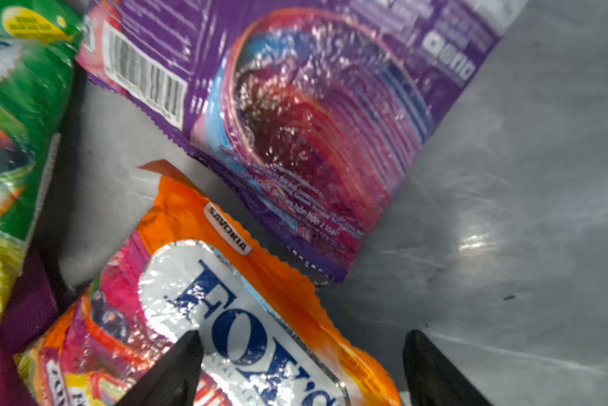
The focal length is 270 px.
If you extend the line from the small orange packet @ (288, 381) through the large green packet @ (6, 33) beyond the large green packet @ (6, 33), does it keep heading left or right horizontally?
Left
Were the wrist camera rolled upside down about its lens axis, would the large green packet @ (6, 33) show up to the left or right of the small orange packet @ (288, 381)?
Right
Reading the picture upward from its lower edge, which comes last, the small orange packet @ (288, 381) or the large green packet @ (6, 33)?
The large green packet
